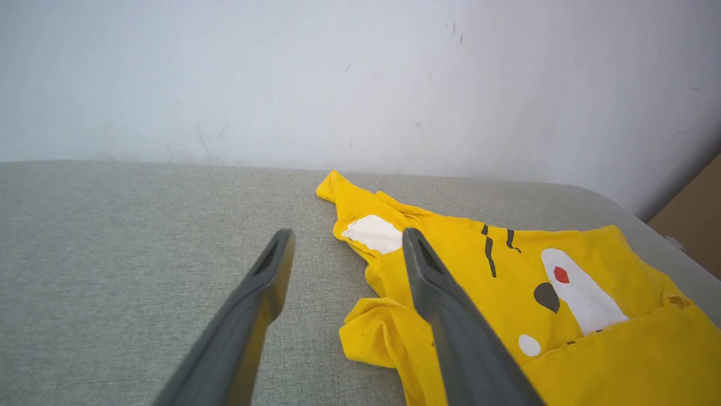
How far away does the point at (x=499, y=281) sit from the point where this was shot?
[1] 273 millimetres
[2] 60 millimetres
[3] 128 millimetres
[1]
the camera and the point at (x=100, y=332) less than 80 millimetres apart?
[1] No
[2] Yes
[1]
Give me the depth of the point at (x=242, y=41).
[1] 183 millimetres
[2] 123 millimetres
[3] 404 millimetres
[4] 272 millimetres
[3]
